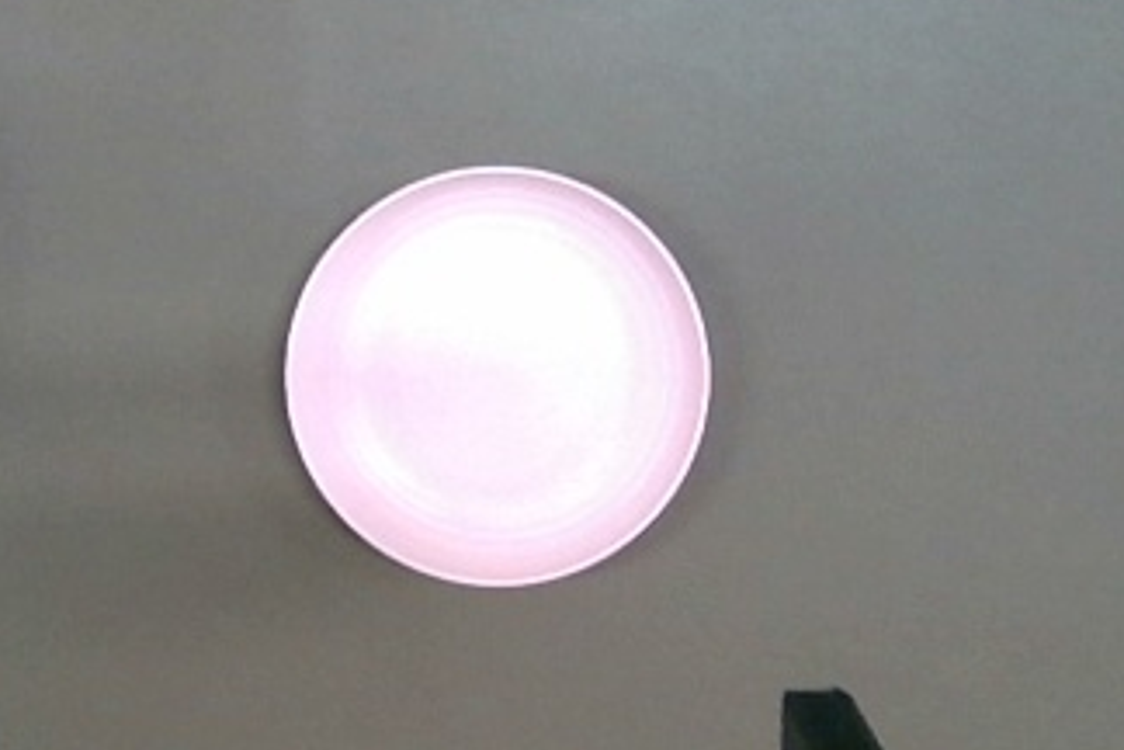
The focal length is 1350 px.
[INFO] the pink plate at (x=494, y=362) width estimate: 0.20 m
